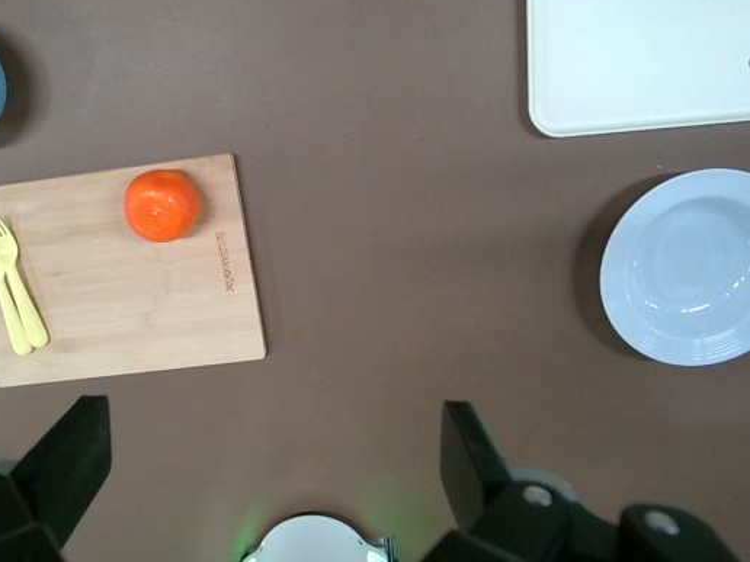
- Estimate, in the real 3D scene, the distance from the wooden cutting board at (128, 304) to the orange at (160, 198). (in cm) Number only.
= 16.0
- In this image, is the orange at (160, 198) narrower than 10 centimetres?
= Yes.
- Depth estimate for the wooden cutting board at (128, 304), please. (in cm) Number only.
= 64.5
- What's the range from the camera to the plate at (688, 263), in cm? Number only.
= 62.5
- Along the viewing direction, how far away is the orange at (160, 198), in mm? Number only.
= 556
